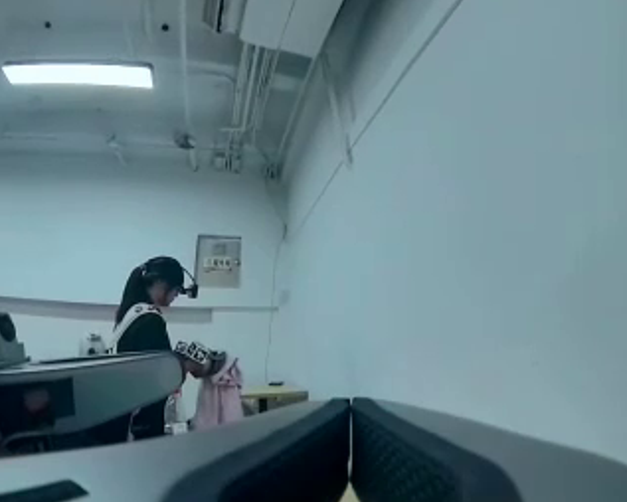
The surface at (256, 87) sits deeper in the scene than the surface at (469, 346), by 1.62 m.
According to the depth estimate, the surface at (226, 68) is 2.26 m from the camera.
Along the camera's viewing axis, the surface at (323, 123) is 2.22 m out.
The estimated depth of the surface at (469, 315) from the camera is 0.76 m.
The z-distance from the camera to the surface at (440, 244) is 0.90 m.
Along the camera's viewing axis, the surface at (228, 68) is 2.26 m out.
